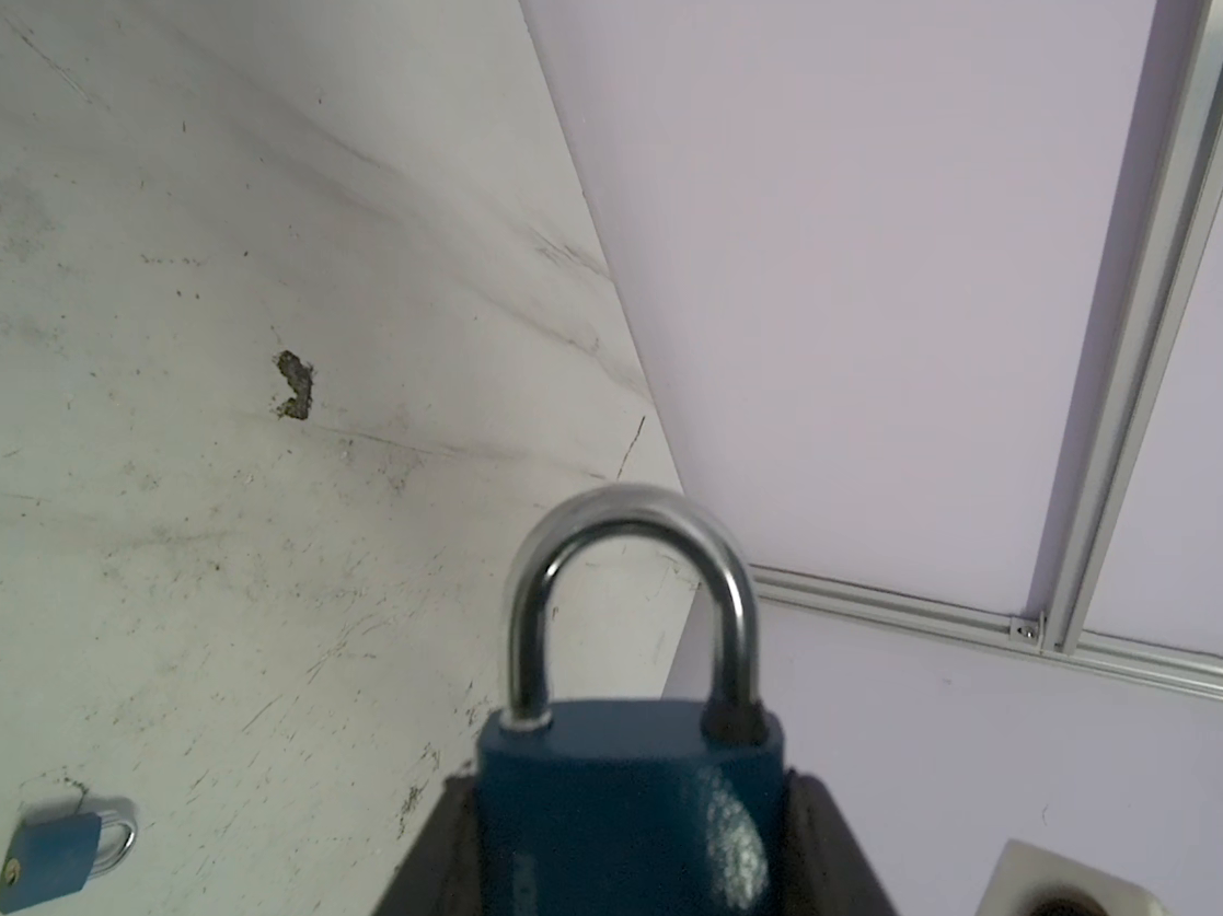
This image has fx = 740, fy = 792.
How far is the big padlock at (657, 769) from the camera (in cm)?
8.7
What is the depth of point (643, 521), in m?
0.09
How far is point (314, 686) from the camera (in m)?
0.37
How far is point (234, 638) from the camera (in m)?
0.33
